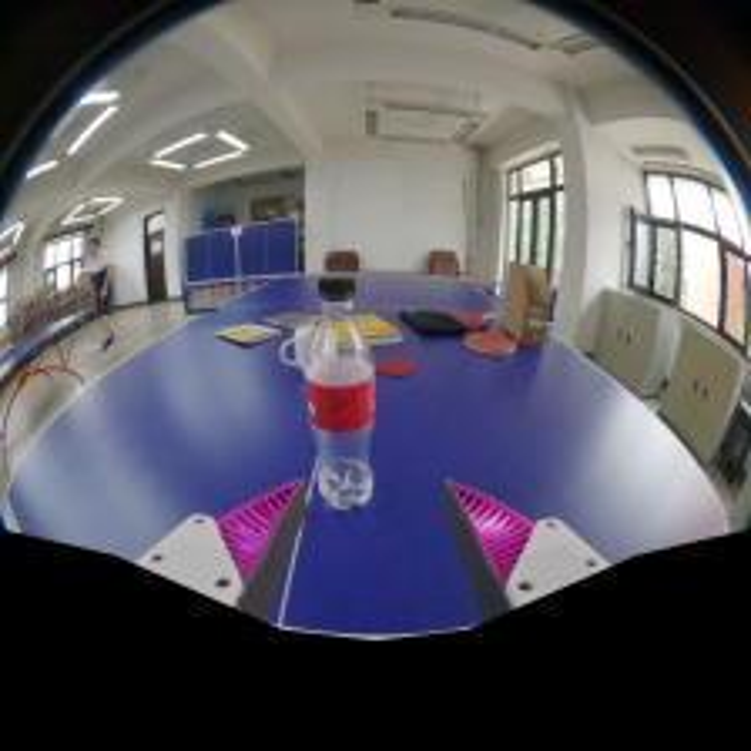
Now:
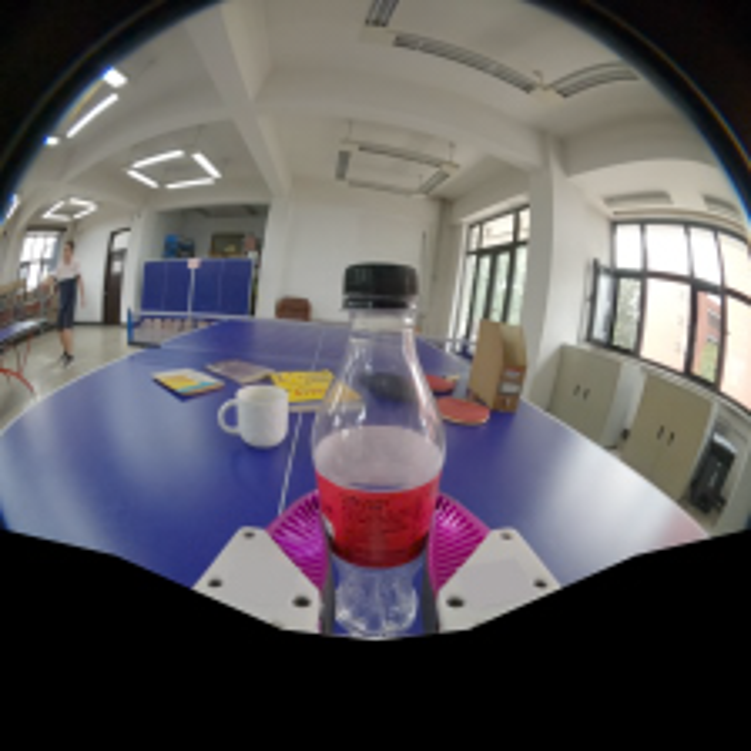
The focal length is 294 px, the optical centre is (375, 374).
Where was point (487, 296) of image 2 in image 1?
[532, 240]
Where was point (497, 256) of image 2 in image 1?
[538, 200]
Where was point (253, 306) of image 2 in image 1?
[301, 263]
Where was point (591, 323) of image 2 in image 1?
[632, 269]
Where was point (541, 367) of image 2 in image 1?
[585, 309]
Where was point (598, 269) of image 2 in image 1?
[634, 216]
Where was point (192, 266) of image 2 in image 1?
[235, 234]
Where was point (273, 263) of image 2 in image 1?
[316, 221]
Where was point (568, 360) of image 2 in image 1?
[611, 304]
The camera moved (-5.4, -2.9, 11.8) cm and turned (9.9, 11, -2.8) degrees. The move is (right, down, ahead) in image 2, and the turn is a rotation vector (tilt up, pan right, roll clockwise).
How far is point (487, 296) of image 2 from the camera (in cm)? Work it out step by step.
In image 1: (532, 240)
Lens distortion: too large to triangulate
Estimated depth ~ 495.3 cm
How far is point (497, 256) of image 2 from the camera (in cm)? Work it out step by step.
In image 1: (538, 200)
Lens distortion: too large to triangulate
Estimated depth ~ 460.5 cm
